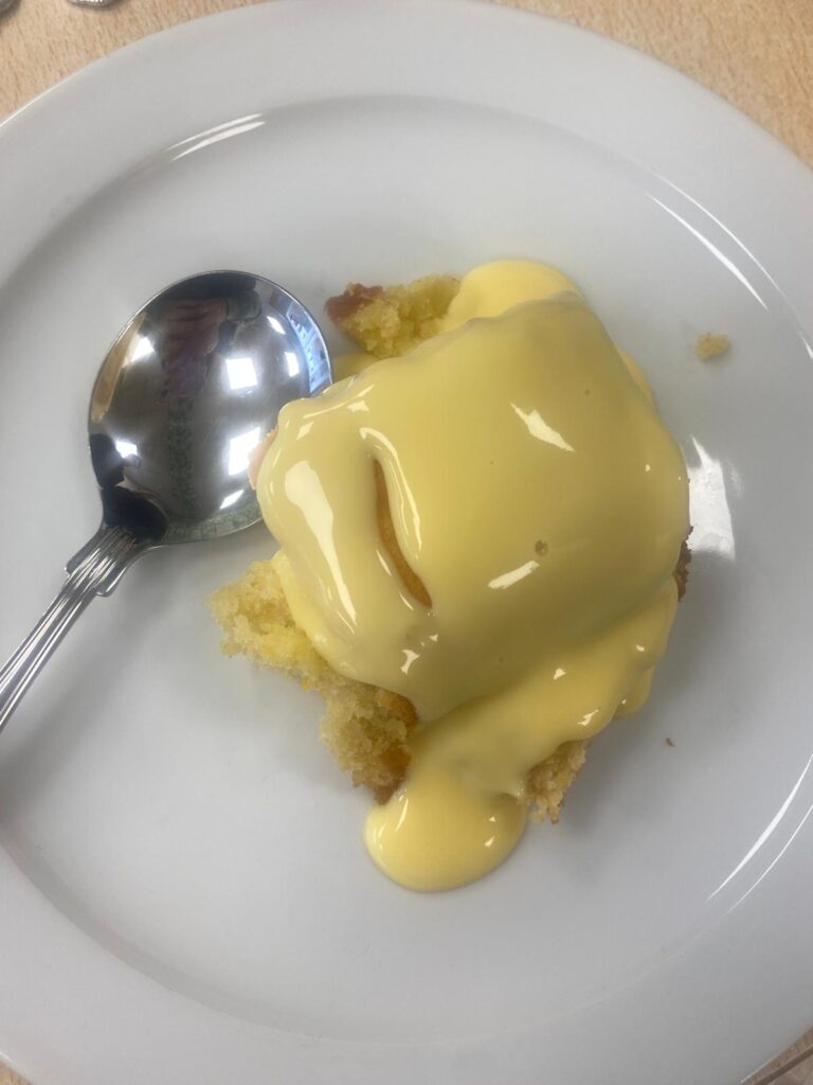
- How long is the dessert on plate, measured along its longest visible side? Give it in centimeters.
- 13.0 centimetres
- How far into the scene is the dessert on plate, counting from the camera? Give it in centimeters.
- 26.9 centimetres
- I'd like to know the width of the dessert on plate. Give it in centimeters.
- 8.7 centimetres
